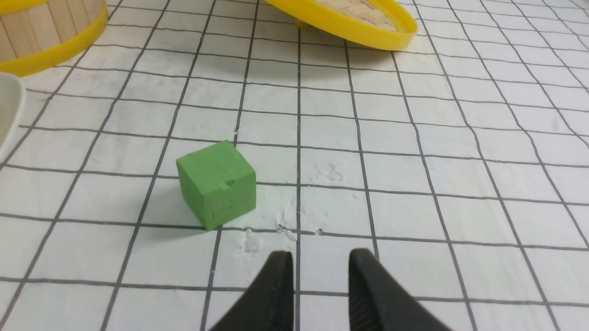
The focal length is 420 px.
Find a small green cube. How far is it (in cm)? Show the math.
Position in the image: (215, 171)
Opposite edges: (201, 149), (235, 217)
Apparent span = √((235 - 201)² + (217 - 149)²) = 76 px
Physical span ≈ 4.6 cm
Distance from the camera = focal length · physical span / apparent span = 420 · 4.6 / 76 = 25.4 cm
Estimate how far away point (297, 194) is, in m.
0.280
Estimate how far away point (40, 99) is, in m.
0.323
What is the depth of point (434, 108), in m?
0.368
